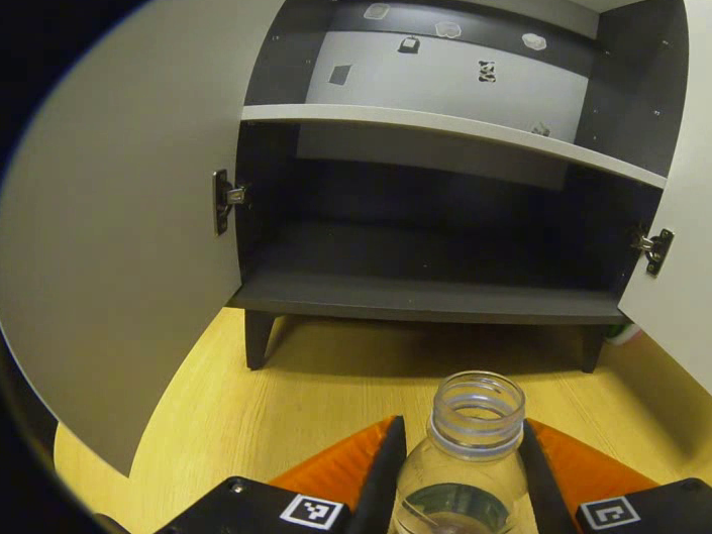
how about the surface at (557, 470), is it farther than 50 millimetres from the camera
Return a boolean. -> True
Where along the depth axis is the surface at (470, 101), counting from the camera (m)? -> Around 0.452 metres
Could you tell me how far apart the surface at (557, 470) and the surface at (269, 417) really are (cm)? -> Around 30.8 centimetres
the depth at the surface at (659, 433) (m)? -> Around 0.214 metres
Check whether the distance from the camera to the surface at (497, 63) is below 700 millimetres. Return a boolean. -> True
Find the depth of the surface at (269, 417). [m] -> Around 0.312 metres
